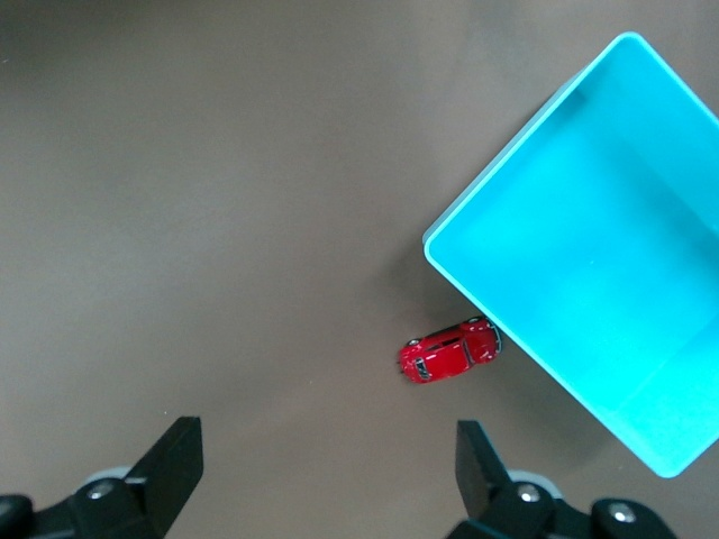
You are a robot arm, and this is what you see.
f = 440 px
Prompt: Distance, pixel x=258, y=510 to pixel x=103, y=49?
[A] 0.742 m [B] 0.527 m [C] 1.475 m [D] 1.046 m
Response: B

Prompt: How much is the distance from pixel x=646, y=403 to pixel x=166, y=229?
[A] 0.331 m [B] 0.201 m [C] 0.547 m [D] 0.903 m
Response: C

Prompt: What's the distance from my viewpoint to pixel x=264, y=380?
[A] 0.145 m [B] 0.079 m [C] 0.484 m [D] 0.265 m
Response: C

Prompt: What's the z-distance of pixel x=65, y=44 from the camera?
[A] 0.204 m [B] 0.425 m
Response: B

Prompt: depth of pixel x=646, y=403
[A] 0.813 m [B] 0.467 m
Response: B

Prompt: Is pixel x=103, y=49 nearer to the camera than pixel x=258, y=510, or the other way round?
[A] pixel x=258, y=510 [B] pixel x=103, y=49
Response: B

